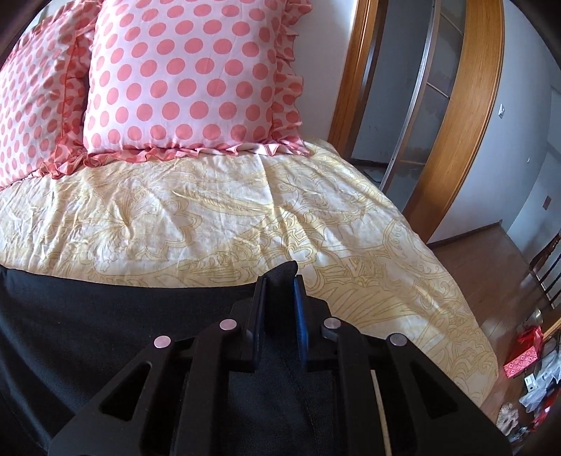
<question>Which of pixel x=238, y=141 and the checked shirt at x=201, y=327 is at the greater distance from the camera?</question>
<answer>can't see any checked shirt</answer>
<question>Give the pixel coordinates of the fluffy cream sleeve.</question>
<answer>fluffy cream sleeve not visible</answer>
<question>which is nearer, pixel x=191, y=175 or pixel x=161, y=240</question>
<answer>pixel x=161, y=240</answer>
